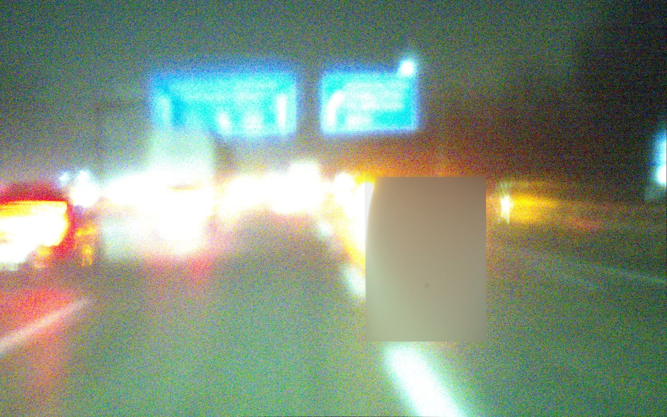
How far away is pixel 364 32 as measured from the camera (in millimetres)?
76982

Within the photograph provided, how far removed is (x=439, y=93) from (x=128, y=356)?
6738 centimetres

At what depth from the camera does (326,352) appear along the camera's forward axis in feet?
36.5

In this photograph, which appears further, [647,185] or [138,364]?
[647,185]

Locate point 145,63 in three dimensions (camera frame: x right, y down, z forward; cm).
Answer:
(-1199, -900, 7669)

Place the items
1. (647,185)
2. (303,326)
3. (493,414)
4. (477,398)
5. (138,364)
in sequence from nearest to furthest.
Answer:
(493,414)
(477,398)
(138,364)
(303,326)
(647,185)

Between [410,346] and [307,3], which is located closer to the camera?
[410,346]

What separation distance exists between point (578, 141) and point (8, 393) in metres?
25.1

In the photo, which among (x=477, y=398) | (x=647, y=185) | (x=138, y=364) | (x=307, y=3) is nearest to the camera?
(x=477, y=398)

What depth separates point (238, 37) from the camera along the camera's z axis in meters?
76.8

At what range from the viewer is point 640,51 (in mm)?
31458

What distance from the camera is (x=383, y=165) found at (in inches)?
3057

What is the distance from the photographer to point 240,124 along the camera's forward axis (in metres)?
77.2

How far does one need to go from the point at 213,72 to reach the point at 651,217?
49162mm

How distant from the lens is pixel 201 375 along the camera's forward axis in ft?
31.9

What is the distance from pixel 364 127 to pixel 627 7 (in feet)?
152

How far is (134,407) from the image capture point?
833 centimetres

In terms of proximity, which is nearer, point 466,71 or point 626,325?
point 626,325

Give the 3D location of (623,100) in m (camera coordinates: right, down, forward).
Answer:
(7.75, -2.73, 31.60)

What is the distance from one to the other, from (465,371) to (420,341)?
199cm

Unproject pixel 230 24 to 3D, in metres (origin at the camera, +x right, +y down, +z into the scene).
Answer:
(-6.52, -11.54, 76.70)

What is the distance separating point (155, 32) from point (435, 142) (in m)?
19.4

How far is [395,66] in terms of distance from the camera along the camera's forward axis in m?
77.3
